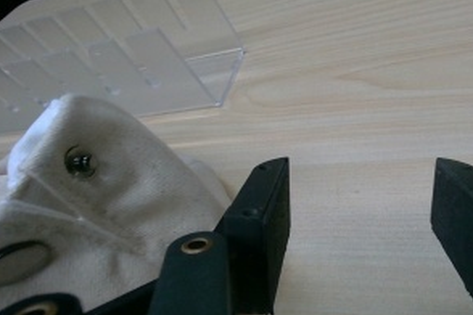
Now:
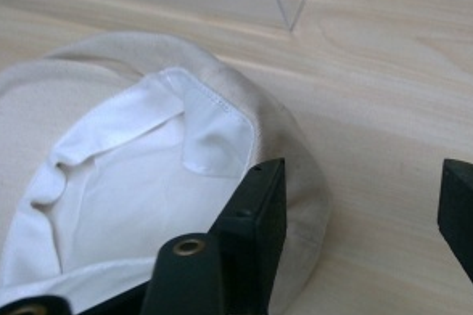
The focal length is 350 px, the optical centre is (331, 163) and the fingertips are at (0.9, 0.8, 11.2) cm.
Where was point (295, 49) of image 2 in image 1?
[225, 119]
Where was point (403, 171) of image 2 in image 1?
[339, 197]
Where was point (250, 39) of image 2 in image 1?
[183, 124]
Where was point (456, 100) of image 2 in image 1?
[385, 115]
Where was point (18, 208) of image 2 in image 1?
out of view
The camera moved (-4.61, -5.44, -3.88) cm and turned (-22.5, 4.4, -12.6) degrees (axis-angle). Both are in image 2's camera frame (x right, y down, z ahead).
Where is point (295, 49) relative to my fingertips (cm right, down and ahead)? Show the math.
In image 1: (225, 119)
Lens distortion: small
Corrected for the turn = (225, 119) rotated by (22.5, -4.4, 12.6) degrees = (207, -71)
Disparity in y = -71 - 49 = -120 px
Pixels from centre = -71 - 163 = -234 px
Depth = (focal length * move down - pixels from centre * move ahead) / disparity = (350 * (-5.44) - (-234) * (-3.88)) / (-120) = (-1904 - 907.92) / (-120) = -2811.92 / (-120) = 23.4 cm
Right of the camera = (x - centre x) * depth / focal length = (295 - 331) * 23.4 / 350 = -2.4 cm
Down from the camera = (y - centre y) * depth / focal length = (49 - 163) * 23.4 / 350 = -7.6 cm
Offset = (right, down, depth) - fingertips = (-2.4, -7.6, 23.4) - (0.9, 0.8, 11.2) = (-3.3, -8.4, 12.2) cm
If I closed now, would that point be between the fingertips? no
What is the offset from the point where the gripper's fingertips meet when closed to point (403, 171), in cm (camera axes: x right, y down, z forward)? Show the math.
In image 1: (339, 197)
Lens distortion: small
Corrected for the turn = (339, 197) rotated by (22.5, -4.4, 12.6) degrees = (320, 55)
Disparity in y = 55 - 171 = -116 px
Pixels from centre = 55 - 163 = -108 px
Depth = (focal length * move down - pixels from centre * move ahead) / disparity = (350 * (-5.44) - (-108) * (-3.88)) / (-116) = (-1904 - 419.04) / (-116) = -2323.04 / (-116) = 20.0 cm
Right of the camera = (x - centre x) * depth / focal length = (403 - 331) * 20.0 / 350 = 4.1 cm
Down from the camera = (y - centre y) * depth / focal length = (171 - 163) * 20.0 / 350 = 0.5 cm
Offset = (right, down, depth) - fingertips = (4.1, 0.5, 20.0) - (0.9, 0.8, 11.2) = (3.2, -0.3, 8.8) cm
If I closed now, would that point be between the fingertips? no
